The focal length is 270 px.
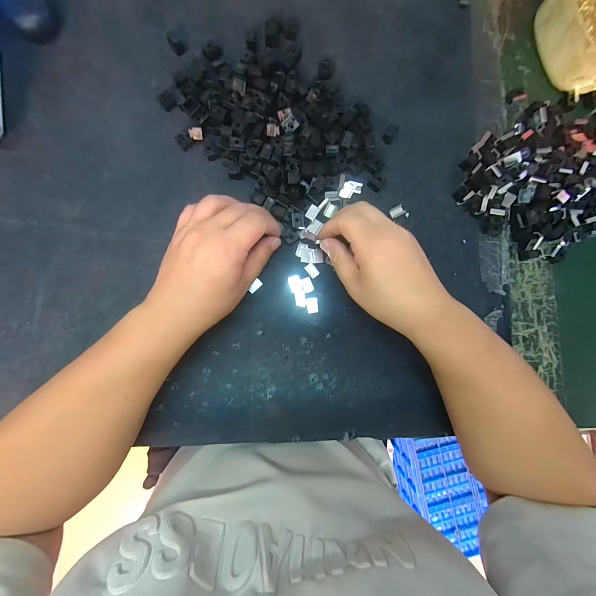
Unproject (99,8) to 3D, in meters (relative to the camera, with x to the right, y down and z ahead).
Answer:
(-0.234, -0.341, 0.316)

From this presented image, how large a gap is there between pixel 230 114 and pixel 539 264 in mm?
403

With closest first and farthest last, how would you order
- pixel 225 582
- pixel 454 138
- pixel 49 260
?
1. pixel 225 582
2. pixel 49 260
3. pixel 454 138

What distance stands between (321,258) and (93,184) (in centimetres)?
26.8

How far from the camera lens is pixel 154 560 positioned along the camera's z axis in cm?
19.9

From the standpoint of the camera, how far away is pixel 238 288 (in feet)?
0.835

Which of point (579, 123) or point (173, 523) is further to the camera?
point (579, 123)

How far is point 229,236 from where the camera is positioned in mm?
230

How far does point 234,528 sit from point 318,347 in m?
0.180

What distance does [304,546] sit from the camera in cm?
23.4

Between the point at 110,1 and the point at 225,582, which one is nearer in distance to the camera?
the point at 225,582

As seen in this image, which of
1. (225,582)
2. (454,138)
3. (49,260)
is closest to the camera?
(225,582)

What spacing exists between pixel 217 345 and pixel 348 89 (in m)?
0.346

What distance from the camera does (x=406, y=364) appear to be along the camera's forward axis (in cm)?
29.8

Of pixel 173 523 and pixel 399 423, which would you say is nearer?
pixel 173 523

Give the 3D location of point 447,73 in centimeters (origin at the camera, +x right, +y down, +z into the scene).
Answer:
(18.7, -28.0, 33.6)

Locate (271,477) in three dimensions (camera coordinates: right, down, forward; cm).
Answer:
(-2.6, 17.7, 26.5)

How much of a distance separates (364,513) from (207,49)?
0.535 metres

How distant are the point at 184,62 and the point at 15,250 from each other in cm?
28.6

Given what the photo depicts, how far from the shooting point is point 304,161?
0.293 meters

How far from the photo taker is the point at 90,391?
219 mm

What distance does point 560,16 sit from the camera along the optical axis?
1.040ft

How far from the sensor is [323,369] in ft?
0.985
